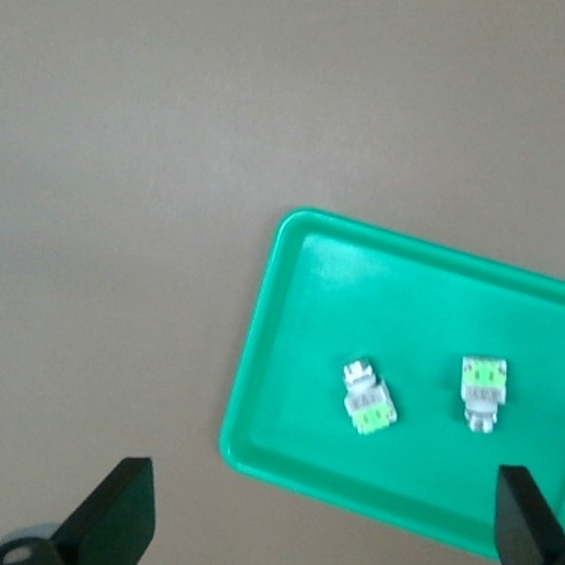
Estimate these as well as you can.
Q: In the image seen by the wrist camera, must the arm shift upward or downward to aim at the green tray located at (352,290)?
Options: up | down
A: up
Q: Measured only along the gripper's pointing direction, how far away from the fingertips is the green tray?
Options: 75 cm | 9 cm | 38 cm | 19 cm
A: 38 cm
